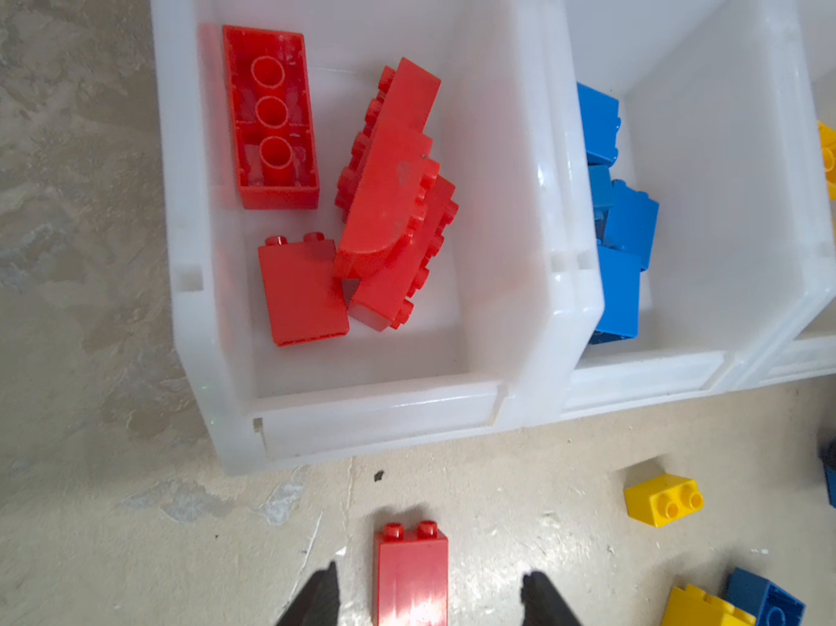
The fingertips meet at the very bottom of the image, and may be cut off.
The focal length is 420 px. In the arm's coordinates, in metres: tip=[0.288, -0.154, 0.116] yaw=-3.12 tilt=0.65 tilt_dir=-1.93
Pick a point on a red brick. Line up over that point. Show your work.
Red brick: at (410, 598)
Where the gripper would land: (368, 509)
Offset right in the picture ~ 0.017 m
Offset up in the picture ~ -0.032 m
Picture right, in the arm's axes = (cos(yaw), sin(yaw)) = (cos(-3.12), sin(-3.12)) = (-1.000, -0.022)
Picture up, in the arm's axes = (-sin(yaw), cos(yaw)) = (0.022, -1.000)
Move = offset right * picture right + offset up * picture up = 0.017 * (-1.000, -0.022) + (-0.032) * (0.022, -1.000) = (-0.018, 0.032) m
New position = tip + move = (0.288, -0.154) + (-0.018, 0.032) = (0.270, -0.122) m
Distance to move = sqrt((-0.018)**2 + 0.032**2) = 0.037 m
Lined up before moving (within 0.02 m)? 0.037 >= 0.02, so no
